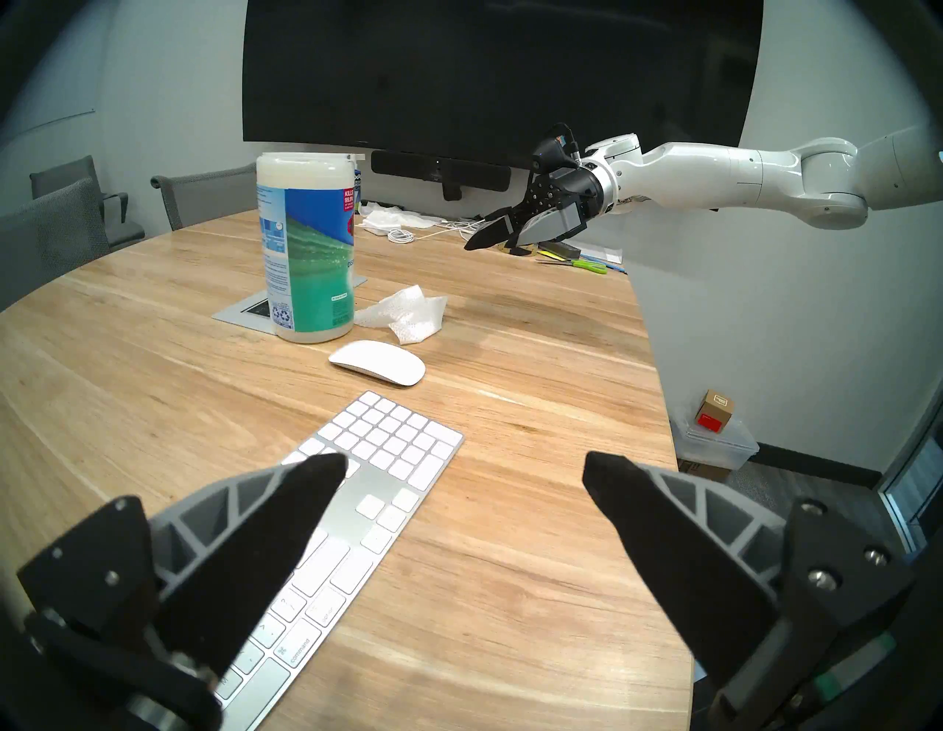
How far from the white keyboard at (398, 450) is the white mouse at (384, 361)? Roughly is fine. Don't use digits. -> One hundred twenty-seven millimetres.
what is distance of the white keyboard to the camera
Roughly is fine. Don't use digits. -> Three hundred six millimetres.
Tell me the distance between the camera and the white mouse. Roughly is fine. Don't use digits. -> Four hundred one millimetres.
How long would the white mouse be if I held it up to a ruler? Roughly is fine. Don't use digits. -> One hundred six millimetres.
